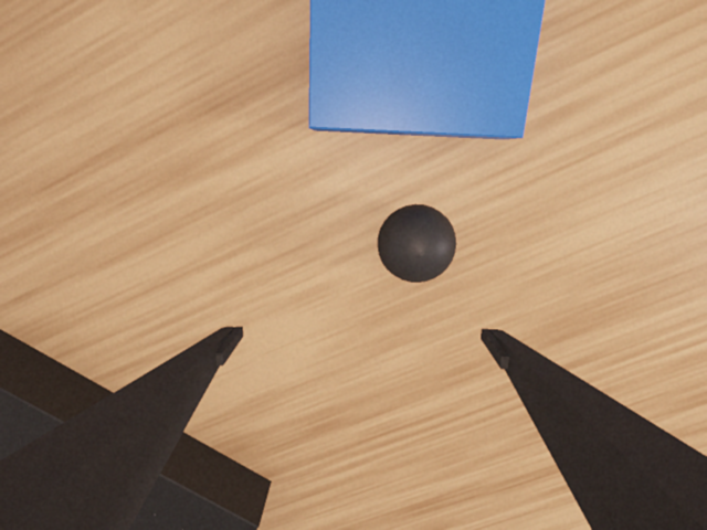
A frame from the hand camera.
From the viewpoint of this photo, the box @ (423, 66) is 6.6 in away.
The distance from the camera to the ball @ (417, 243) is 6.9 in.
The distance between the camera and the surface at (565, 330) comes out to 9.0 in.
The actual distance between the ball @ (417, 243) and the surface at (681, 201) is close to 6.0 in.
